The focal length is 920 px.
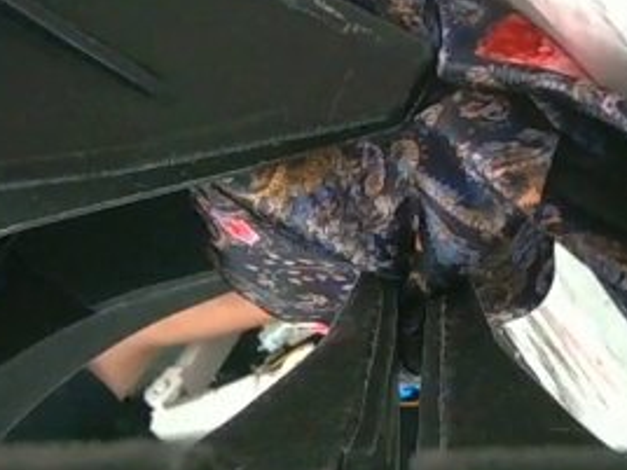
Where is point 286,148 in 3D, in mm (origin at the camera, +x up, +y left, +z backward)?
(12, 3, -127)

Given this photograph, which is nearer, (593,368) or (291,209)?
(291,209)

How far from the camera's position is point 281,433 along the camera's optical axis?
8.5 centimetres

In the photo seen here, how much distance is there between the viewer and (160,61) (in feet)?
0.446

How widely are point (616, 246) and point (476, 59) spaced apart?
0.031 m

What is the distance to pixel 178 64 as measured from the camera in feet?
0.443

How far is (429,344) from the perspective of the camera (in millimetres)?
109

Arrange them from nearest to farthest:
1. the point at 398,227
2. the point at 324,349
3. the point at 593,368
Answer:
the point at 324,349 → the point at 398,227 → the point at 593,368

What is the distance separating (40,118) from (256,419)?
2.67 inches

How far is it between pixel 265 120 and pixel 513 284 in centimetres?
4.3

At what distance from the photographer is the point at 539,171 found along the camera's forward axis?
12.0 centimetres

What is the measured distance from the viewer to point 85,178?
0.129m

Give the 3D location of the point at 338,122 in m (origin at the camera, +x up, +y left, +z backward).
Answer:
(0.015, -0.003, -0.125)

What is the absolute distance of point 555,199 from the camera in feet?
0.394

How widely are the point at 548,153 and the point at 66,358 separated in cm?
10.8

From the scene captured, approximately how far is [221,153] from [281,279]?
29 millimetres

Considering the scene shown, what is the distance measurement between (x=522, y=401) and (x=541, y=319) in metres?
0.174

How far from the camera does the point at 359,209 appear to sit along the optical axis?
130mm

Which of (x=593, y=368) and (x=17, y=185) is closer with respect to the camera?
(x=17, y=185)

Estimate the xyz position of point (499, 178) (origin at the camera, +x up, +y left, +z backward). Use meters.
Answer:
(0.007, -0.025, -0.120)

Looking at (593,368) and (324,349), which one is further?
(593,368)

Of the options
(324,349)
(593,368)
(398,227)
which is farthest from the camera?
(593,368)

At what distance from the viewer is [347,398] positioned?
0.303 feet
